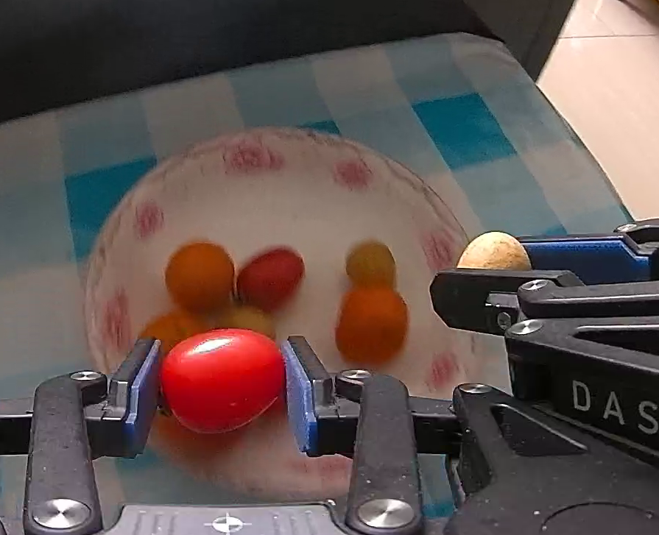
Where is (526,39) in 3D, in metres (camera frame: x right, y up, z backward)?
(0.176, 0.188, -0.423)

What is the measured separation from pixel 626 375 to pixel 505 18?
1.247 feet

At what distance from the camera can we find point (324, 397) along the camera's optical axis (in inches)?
4.40

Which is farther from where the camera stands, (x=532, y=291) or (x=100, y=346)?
(x=100, y=346)

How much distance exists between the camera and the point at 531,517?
64 millimetres

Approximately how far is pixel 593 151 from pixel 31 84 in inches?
32.29

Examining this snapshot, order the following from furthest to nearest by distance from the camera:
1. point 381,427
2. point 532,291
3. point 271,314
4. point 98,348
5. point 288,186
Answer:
1. point 288,186
2. point 271,314
3. point 98,348
4. point 532,291
5. point 381,427

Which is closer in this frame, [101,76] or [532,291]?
[532,291]

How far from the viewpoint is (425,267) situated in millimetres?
278

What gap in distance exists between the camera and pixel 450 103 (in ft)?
1.19

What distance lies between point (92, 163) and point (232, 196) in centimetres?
9.0

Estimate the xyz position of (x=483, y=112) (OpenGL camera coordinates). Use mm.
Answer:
(109, 104, -361)

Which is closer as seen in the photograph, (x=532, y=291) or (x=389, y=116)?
(x=532, y=291)

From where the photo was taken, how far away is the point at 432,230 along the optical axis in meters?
0.28

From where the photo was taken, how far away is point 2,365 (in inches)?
9.08

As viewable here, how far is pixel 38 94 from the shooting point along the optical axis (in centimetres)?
28.3

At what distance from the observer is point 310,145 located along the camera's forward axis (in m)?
0.29

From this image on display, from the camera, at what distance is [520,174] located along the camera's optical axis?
34.1 cm

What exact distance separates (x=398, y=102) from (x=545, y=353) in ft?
0.91

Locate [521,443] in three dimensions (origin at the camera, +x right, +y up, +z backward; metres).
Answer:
(0.035, -0.031, -0.091)

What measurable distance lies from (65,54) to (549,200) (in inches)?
12.10

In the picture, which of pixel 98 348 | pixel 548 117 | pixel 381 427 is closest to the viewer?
pixel 381 427

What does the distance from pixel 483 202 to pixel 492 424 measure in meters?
0.25
